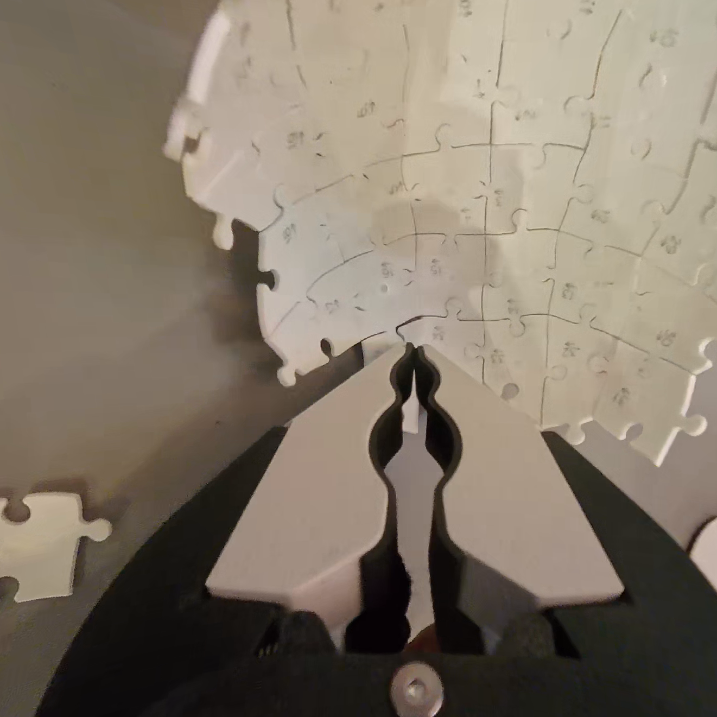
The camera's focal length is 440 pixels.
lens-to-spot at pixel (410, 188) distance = 13.5cm
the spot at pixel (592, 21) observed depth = 9.5cm
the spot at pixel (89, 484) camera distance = 12.7cm
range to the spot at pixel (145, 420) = 13.2cm
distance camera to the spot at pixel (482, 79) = 11.2cm
